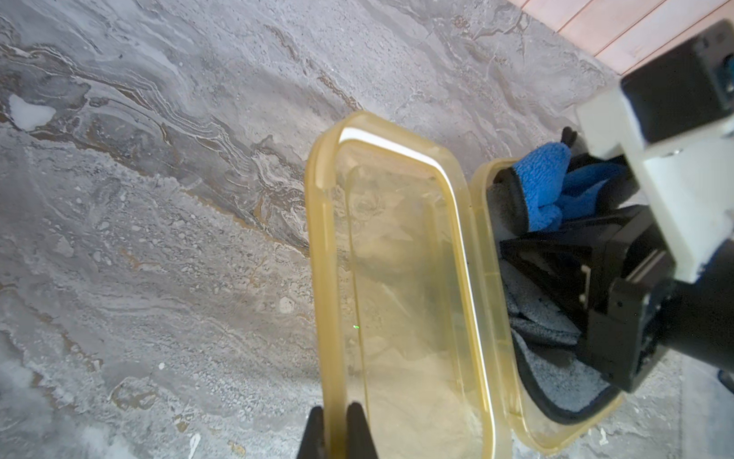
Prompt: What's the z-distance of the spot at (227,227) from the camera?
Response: That's 191 mm.

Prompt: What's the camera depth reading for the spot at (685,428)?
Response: 341 mm, roughly.

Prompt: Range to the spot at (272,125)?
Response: The spot at (272,125) sits about 222 mm away.

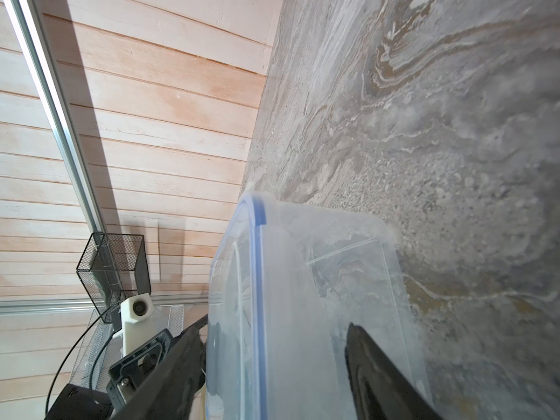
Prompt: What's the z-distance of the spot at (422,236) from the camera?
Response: That's 124 mm.

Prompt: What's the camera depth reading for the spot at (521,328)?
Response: 86 mm, roughly.

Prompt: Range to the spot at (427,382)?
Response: The spot at (427,382) sits about 117 mm away.

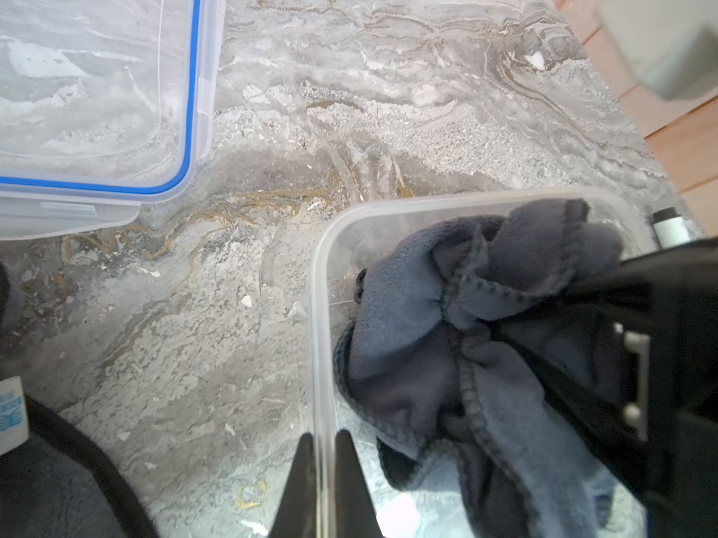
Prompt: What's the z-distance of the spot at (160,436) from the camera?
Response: That's 127 mm.

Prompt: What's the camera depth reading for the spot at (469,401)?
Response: 107 mm, roughly.

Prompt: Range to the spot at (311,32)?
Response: The spot at (311,32) sits about 208 mm away.

